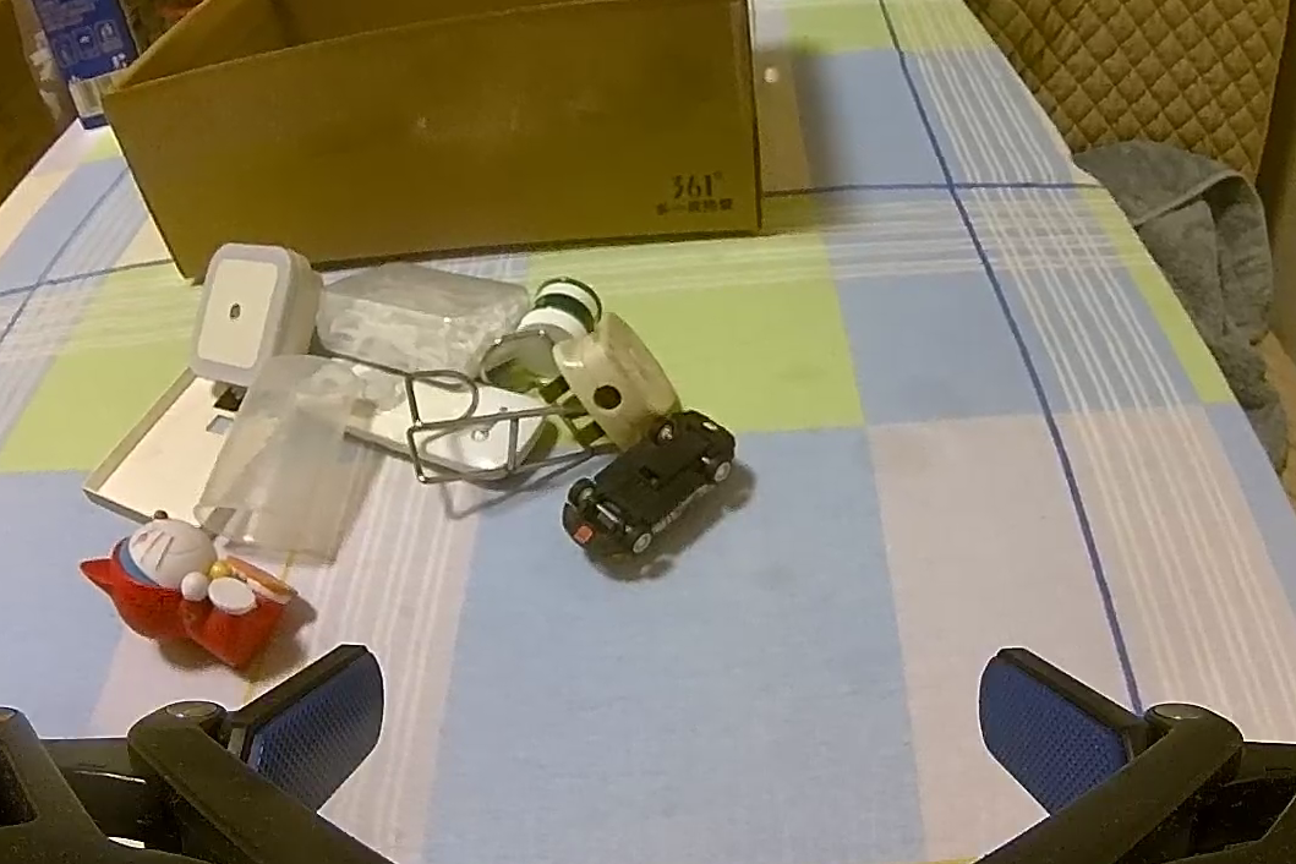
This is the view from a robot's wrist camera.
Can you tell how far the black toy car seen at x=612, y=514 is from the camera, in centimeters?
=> I'd say 30.9 centimeters.
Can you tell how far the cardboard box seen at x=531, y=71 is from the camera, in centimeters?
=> I'd say 38.0 centimeters.
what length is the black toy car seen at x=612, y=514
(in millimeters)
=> Looks like 65 millimeters.
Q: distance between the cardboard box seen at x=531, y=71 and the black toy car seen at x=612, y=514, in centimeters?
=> Best guess: 20.6 centimeters.
